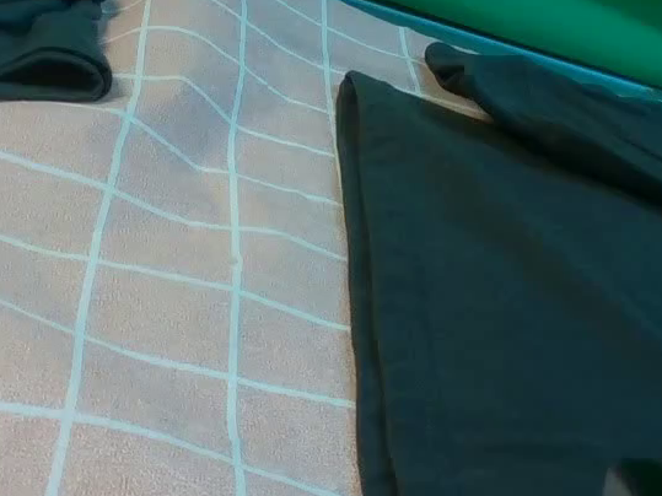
**Question:** Based on this photo, what's the distance between the surface at [270, 89] and the surface at [604, 292] in m?
**Answer:** 0.174 m

**Question:** How far does the camera sit from the surface at [184, 98] in m?
**Answer:** 0.469 m

**Question:** Tell me if the surface at [428, 235] is nearer to the camera than 1 m. Write 1 for yes and 0 for no.
**Answer:** 1

**Question:** How far is the surface at [3, 457] from me, looking through this camera in m?
**Answer:** 0.294 m

